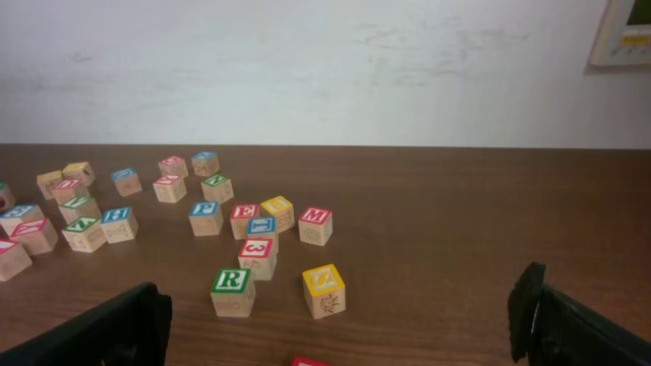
A person stands across from the camera looking straight at it. To that person, is the yellow block at pixel x=323, y=281 on the right or left side of the red-lettered block at pixel x=35, y=233?
Answer: left
Explaining to a person looking back at the camera: is the red-lettered block at pixel x=35, y=233 on their left or right relative to the yellow block at pixel x=323, y=281?
Answer: right
